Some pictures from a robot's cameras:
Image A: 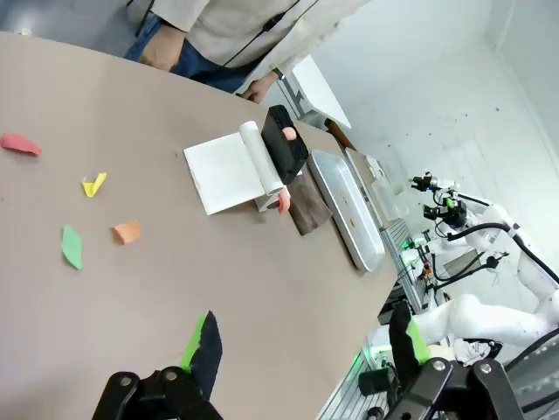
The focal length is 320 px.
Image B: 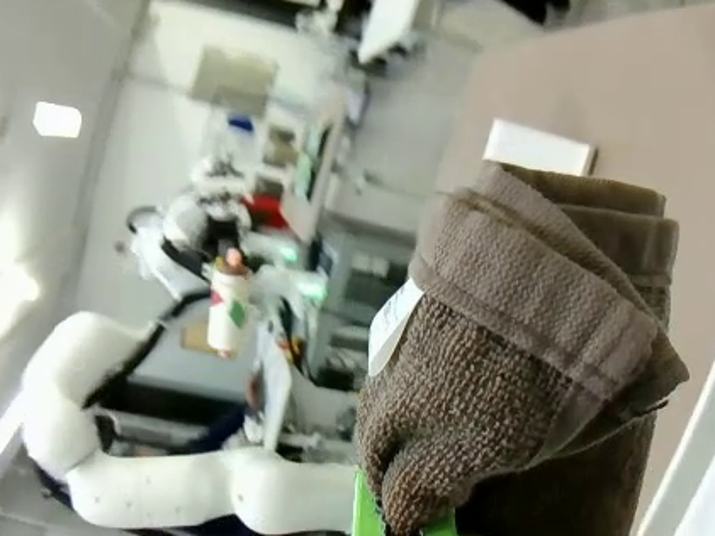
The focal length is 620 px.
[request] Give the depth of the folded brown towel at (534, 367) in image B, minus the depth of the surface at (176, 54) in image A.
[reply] -517 mm
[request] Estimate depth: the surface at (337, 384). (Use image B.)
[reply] ~2459 mm
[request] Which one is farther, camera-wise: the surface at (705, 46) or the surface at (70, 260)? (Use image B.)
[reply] the surface at (70, 260)
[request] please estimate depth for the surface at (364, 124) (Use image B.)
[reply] ~5930 mm
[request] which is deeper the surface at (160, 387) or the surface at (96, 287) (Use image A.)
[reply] the surface at (96, 287)
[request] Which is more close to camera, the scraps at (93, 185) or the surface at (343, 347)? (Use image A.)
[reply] the scraps at (93, 185)
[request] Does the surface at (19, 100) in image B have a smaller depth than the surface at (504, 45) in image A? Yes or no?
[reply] no
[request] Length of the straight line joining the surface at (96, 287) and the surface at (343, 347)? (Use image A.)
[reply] ~461 mm
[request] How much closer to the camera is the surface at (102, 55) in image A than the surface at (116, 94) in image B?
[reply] 5241 mm
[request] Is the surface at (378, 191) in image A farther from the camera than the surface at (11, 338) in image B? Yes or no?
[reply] no
